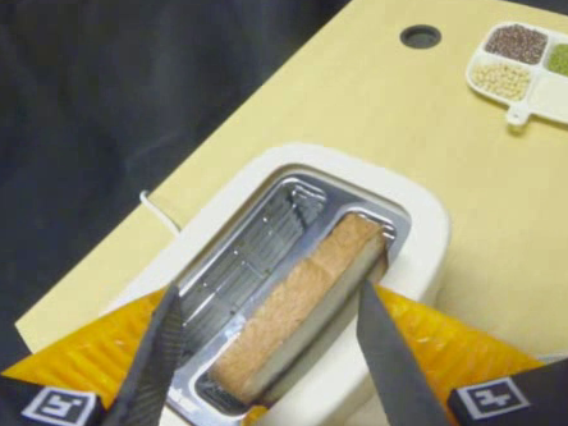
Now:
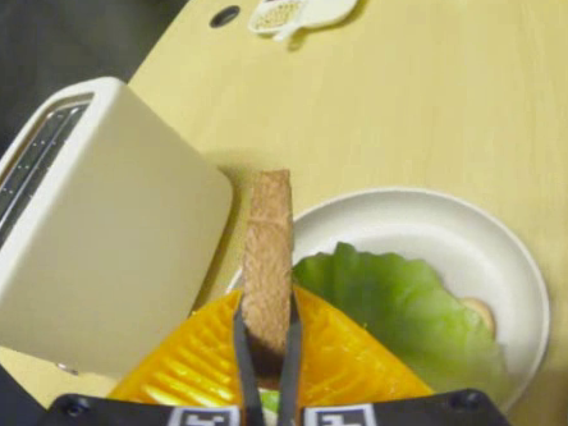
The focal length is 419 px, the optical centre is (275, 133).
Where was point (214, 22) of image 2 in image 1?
[404, 37]
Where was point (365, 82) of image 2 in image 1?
out of view
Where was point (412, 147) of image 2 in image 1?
out of view
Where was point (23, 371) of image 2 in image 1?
hidden
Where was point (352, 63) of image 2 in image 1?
out of view
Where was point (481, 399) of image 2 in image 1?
on the gripper
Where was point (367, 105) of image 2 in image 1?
out of view
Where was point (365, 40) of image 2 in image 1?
out of view
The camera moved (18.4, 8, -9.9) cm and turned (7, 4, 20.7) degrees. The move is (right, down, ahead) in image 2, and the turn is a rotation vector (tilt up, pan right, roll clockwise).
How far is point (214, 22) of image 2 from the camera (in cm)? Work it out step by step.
Same point in image 1: (404, 37)
Lens distortion: too large to triangulate
Estimated depth ≈ 64.7 cm
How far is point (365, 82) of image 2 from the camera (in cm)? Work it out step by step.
Same point in image 1: out of view, so can't triangulate
Estimated depth ≈ 40.0 cm
